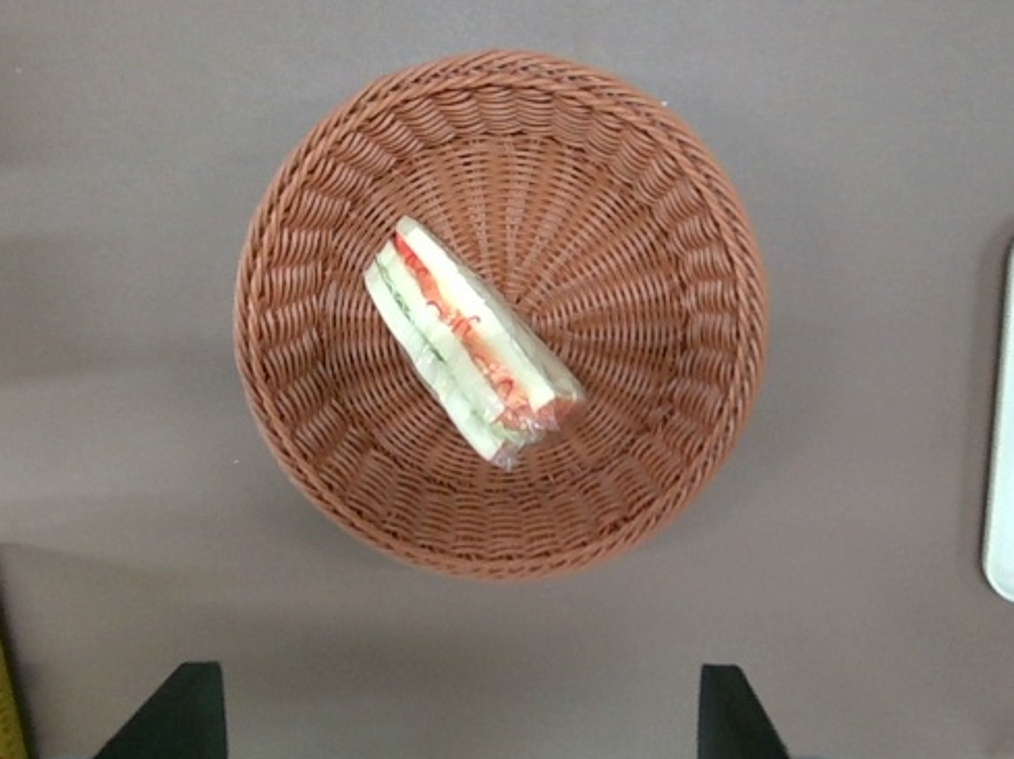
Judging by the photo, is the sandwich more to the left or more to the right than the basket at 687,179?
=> left
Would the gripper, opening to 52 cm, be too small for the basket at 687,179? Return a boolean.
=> false
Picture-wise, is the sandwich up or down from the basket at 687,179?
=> down
